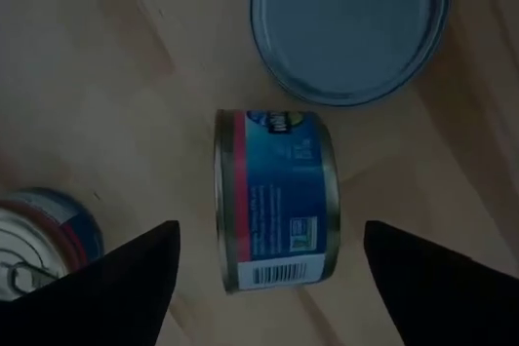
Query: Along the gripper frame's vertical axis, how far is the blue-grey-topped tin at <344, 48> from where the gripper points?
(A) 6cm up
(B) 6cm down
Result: A
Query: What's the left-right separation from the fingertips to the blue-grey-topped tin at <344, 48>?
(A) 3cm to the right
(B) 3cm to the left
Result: A
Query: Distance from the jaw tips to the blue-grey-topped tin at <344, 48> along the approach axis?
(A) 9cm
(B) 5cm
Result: B
